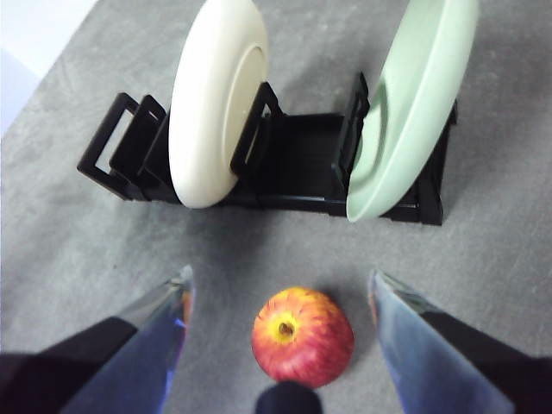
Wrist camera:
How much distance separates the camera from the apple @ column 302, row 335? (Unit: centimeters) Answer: 27.3
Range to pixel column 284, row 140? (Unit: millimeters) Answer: 448
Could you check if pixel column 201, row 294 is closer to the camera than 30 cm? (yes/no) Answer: no
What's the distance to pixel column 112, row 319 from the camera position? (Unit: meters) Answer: 0.094
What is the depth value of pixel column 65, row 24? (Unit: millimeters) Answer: 913
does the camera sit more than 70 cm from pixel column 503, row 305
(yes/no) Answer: no
